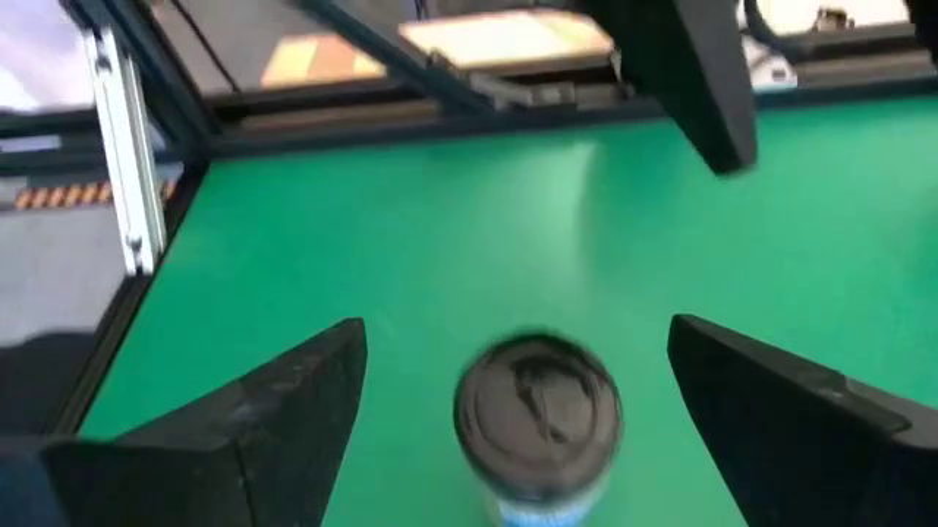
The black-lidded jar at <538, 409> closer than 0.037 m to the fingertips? yes
